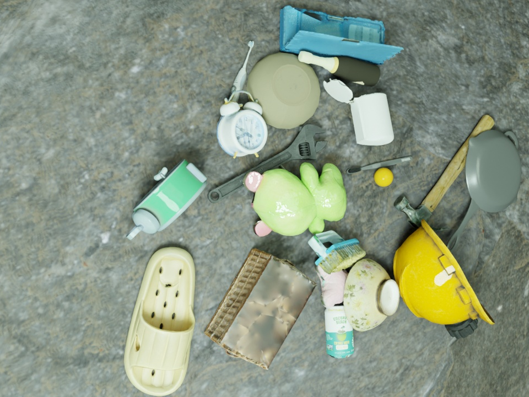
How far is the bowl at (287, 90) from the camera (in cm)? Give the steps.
Edge pixels: (283, 52), (283, 128)
Actual span parallel to the image plane ≈ 15.0 cm
Span in the image = 128 - 52 = 76 px
Focal length ≈ 510 px
Depth = focal length × actual span / span in the image = 510 × 15.0 / 76 = 100.7 cm
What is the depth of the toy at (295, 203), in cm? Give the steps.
Edge pixels: (244, 183), (343, 183)
Actual span parallel to the image plane ≈ 18.8 cm
Span in the image = 343 - 244 = 99 px
Depth = focal length × actual span / span in the image = 510 × 18.8 / 99 = 96.8 cm
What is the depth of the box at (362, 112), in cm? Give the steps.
Edge pixels: (338, 79), (378, 145)
Actual span parallel to the image plane ≈ 15.8 cm
Span in the image = √((378 - 338)² + (145 - 79)²) = 77 px
Depth = focal length × actual span / span in the image = 510 × 15.8 / 77 = 104.6 cm
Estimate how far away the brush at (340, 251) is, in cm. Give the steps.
Edge pixels: (315, 265), (363, 249)
Actual span parallel to the image plane ≈ 9.9 cm
Span in the image = √((363 - 315)² + (265 - 249)²) = 51 px
Depth = focal length × actual span / span in the image = 510 × 9.9 / 51 = 99.0 cm
